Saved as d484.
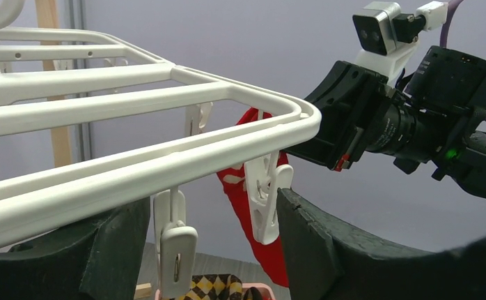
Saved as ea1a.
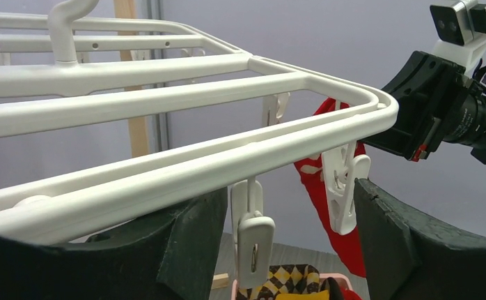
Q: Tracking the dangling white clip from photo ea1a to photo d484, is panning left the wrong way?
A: no
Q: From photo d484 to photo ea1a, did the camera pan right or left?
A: left
